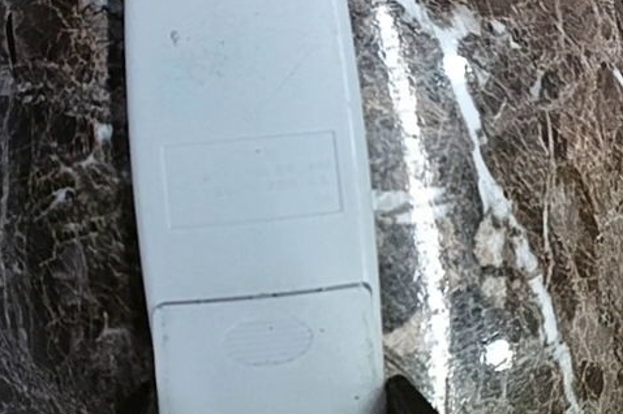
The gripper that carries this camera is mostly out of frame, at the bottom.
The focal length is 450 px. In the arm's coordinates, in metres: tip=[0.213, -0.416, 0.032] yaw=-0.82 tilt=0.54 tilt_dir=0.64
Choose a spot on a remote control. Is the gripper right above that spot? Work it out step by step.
Remote control: at (243, 175)
Going straight down, the gripper lands at: (276, 400)
Gap right in the picture ~ -0.007 m
Gap up in the picture ~ 0.051 m
Picture right, in the arm's axes = (cos(yaw), sin(yaw)) = (cos(-0.82), sin(-0.82)) = (0.682, -0.731)
Picture up, in the arm's axes = (-sin(yaw), cos(yaw)) = (0.731, 0.682)
Move = gap right * picture right + gap up * picture up = -0.007 * (0.682, -0.731) + 0.051 * (0.731, 0.682) = (0.033, 0.040) m
New position = tip + move = (0.213, -0.416) + (0.033, 0.040) = (0.246, -0.376) m
Distance to move = sqrt(0.033**2 + 0.040**2) = 0.052 m
Lined up (within 0.02 m)? 0.052 >= 0.02, so no
